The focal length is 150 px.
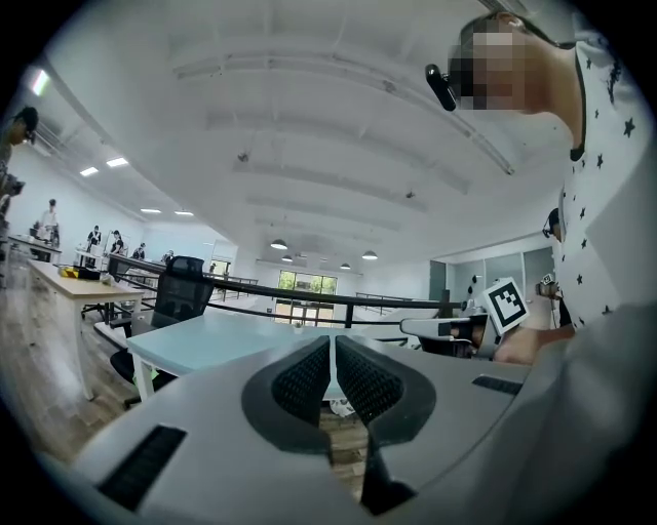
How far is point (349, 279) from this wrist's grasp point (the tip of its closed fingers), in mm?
7739

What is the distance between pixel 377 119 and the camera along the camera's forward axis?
1.849 meters

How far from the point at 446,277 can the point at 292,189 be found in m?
5.588

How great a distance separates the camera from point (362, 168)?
3.099m

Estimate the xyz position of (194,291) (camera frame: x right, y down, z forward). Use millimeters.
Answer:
(-1027, 245, 955)

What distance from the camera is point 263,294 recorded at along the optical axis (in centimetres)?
125.8

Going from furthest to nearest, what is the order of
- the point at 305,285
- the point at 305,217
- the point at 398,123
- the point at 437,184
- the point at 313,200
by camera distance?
the point at 305,285 > the point at 305,217 > the point at 313,200 > the point at 437,184 > the point at 398,123

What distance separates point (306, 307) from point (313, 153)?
7.064 meters

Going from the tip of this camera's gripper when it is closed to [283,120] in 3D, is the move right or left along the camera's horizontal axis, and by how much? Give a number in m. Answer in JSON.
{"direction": "left", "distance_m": 0.764}

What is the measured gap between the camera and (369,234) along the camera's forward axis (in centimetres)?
585.4

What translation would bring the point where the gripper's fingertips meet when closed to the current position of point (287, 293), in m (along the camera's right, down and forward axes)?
(-0.358, 0.238, 1.170)

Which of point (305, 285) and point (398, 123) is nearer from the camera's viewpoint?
point (398, 123)

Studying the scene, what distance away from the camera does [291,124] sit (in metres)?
2.066

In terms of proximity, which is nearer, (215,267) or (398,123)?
(398,123)

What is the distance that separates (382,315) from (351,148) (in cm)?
567.1

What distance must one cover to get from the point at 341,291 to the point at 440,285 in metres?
4.443

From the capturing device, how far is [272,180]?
3.726 metres

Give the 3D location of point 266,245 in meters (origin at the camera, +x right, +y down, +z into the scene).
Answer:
(-3.059, -0.695, 7.255)

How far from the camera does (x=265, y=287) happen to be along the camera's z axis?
4.143 feet

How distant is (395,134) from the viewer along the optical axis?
6.754 ft

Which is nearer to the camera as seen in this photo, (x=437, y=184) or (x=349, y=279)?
(x=437, y=184)

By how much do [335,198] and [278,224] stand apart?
99.45 inches

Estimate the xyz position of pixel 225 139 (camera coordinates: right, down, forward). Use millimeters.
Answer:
(-2026, -2350, 2238)

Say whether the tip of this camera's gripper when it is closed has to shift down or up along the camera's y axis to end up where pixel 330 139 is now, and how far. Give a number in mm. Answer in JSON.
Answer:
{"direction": "up", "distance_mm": 2081}

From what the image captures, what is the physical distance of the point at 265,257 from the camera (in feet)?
24.985

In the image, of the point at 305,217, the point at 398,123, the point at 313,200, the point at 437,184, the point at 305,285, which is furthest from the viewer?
the point at 305,285

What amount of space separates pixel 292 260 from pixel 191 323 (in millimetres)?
6716
